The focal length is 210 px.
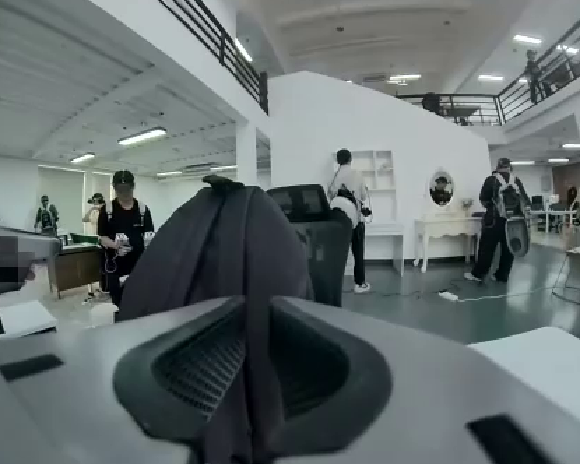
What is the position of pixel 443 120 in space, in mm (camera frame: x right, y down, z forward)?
(2572, -1648, 2771)

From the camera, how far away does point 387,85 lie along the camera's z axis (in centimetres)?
554.4

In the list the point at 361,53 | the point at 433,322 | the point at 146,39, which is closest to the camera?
the point at 146,39

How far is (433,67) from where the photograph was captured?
4.731 meters

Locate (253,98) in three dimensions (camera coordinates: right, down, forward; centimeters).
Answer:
(-49.4, -190.6, 259.4)

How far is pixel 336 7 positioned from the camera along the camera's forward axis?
2894 millimetres

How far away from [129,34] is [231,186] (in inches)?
63.67

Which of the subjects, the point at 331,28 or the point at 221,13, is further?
the point at 331,28

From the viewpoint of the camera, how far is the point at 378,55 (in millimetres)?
4421

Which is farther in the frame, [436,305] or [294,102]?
[294,102]

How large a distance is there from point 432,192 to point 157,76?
3970 mm

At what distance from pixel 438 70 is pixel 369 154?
5.442 meters

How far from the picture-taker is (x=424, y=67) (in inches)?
188.65

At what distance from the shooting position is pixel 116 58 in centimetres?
101.0

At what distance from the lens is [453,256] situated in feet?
10.373

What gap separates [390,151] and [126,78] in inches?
139.87

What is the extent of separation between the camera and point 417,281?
2602mm

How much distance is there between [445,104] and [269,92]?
4.308m

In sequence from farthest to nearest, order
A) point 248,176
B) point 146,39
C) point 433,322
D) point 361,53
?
1. point 361,53
2. point 248,176
3. point 433,322
4. point 146,39

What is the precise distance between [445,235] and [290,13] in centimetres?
513.5

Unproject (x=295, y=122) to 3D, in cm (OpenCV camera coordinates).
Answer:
(12.6, -178.2, 314.8)

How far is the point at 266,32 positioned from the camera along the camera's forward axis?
2.764 meters

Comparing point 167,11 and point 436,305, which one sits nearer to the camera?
point 167,11
